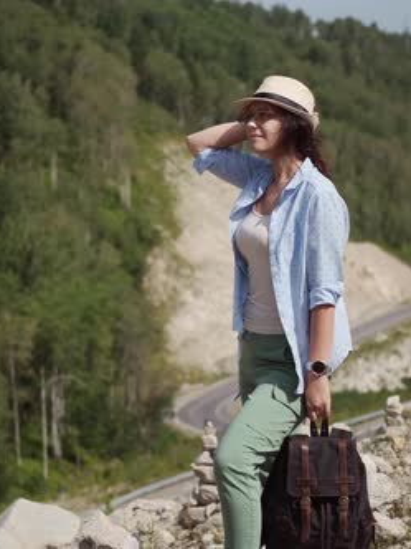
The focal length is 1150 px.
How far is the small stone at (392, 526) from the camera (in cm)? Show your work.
Edges: (375, 526), (407, 526)
Physical span ≈ 25.5 cm
Apparent span = 407 - 375 = 32 px
Depth = focal length · physical span / apparent span = 1150 · 25.5 / 32 = 916.4 cm
